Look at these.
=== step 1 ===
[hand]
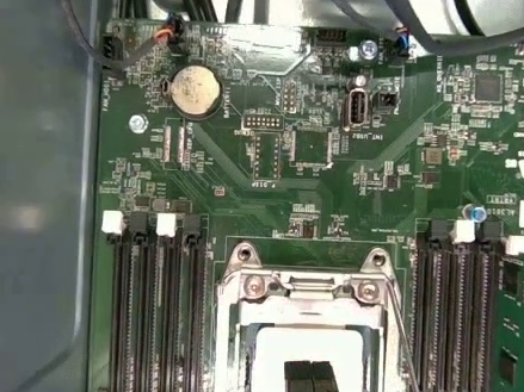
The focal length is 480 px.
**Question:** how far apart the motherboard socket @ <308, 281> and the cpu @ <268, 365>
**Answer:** 1.5 inches

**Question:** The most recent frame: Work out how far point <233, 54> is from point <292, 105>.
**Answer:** 1.3 inches

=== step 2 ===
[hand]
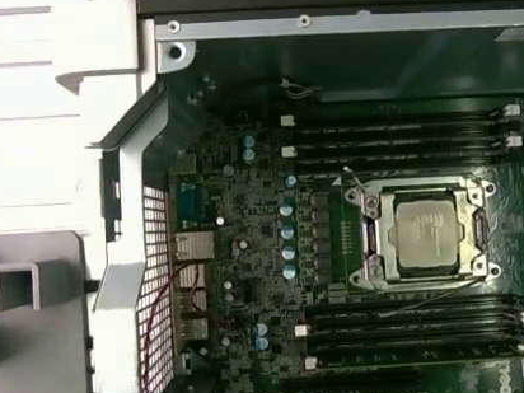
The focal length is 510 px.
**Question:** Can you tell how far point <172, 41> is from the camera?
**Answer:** 7.7 inches

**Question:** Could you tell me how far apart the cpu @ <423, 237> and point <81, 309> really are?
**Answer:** 9.4 inches

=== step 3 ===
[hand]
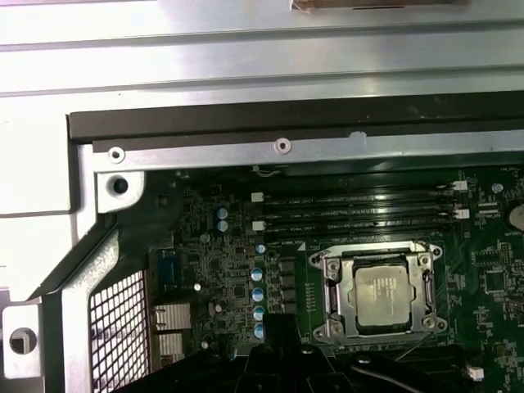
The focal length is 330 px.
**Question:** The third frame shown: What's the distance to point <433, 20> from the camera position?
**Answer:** 10.8 inches

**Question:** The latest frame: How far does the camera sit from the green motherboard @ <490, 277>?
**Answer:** 9.8 inches

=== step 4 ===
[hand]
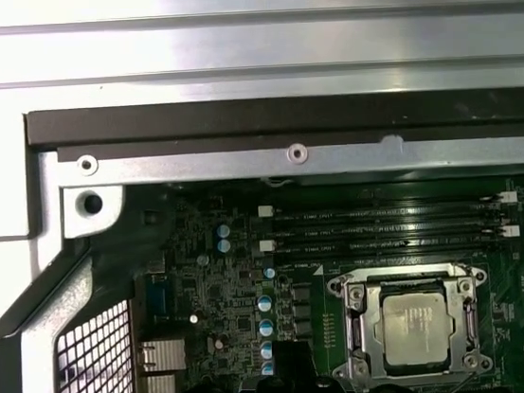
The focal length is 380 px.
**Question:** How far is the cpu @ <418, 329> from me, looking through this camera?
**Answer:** 8.8 inches

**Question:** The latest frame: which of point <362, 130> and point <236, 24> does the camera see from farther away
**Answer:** point <236, 24>

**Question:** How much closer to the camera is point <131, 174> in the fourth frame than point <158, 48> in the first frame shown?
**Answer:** 4.3 inches

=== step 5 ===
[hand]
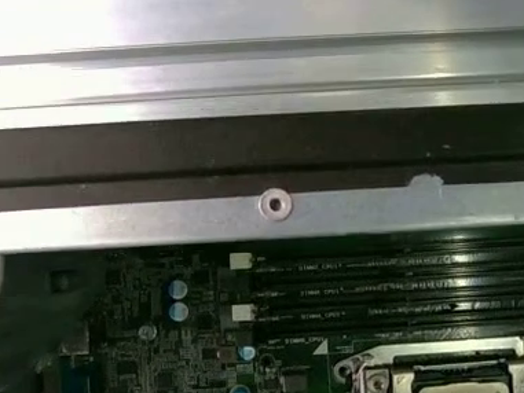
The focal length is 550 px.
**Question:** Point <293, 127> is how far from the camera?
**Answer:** 3.2 inches

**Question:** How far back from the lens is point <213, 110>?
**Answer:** 10.4 inches

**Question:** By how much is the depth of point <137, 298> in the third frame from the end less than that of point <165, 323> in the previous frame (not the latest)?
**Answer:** 1.3 inches

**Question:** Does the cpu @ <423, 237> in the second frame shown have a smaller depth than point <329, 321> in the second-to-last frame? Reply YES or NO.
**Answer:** NO

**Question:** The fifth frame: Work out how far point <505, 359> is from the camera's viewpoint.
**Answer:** 8.8 inches

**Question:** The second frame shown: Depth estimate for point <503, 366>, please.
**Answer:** 12.8 inches

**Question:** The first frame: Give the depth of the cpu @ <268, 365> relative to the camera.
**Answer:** 7.5 inches

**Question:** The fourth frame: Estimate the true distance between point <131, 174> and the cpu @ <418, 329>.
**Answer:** 8.1 inches

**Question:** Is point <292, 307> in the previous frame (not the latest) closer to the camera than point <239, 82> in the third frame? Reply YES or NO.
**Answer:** YES

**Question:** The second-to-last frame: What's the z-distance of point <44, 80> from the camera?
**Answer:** 10.4 inches

